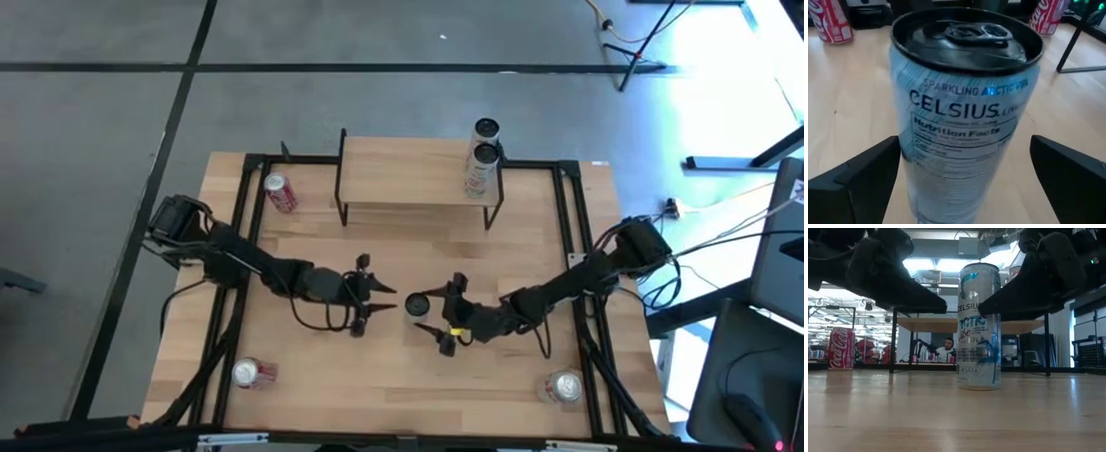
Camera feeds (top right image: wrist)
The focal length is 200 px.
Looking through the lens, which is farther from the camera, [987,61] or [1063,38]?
[1063,38]

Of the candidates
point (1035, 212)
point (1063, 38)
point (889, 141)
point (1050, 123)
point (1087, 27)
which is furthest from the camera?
point (1087, 27)

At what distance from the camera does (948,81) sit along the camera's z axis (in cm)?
6.2

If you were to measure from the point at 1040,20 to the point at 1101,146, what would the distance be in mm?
335

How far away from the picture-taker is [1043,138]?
0.335 feet

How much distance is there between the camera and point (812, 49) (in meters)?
0.373

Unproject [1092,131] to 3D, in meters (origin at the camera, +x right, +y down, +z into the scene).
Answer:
(0.175, 0.024, 0.269)

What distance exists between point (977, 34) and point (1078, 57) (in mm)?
433

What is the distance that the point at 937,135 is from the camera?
0.247ft

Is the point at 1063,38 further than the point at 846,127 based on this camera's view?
Yes

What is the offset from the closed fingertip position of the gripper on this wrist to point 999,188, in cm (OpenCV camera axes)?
(3.6, 5.5, 8.7)

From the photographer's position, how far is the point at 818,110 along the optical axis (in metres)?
0.252

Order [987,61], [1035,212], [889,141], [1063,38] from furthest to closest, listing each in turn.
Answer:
[1063,38] > [1035,212] > [889,141] > [987,61]

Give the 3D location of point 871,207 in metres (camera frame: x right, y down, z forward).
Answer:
(-0.032, 0.035, 0.072)

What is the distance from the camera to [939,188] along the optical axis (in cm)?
9.8

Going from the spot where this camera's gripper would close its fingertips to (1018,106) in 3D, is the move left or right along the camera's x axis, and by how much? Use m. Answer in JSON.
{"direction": "right", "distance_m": 0.018}

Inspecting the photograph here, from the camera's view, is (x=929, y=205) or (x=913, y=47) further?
(x=929, y=205)

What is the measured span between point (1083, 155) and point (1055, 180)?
16 mm

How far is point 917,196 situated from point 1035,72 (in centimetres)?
8.7

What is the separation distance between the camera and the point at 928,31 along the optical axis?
82 millimetres

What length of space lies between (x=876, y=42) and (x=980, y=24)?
384 millimetres

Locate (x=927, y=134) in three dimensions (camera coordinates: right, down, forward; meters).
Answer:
(-0.011, 0.009, 0.076)

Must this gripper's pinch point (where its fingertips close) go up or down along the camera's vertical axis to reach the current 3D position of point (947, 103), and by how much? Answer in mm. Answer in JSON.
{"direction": "up", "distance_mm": 22}

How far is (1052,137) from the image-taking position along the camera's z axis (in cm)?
25.5

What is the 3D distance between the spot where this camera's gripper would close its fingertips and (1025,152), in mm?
145

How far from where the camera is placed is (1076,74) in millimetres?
378

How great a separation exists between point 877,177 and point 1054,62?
415 millimetres
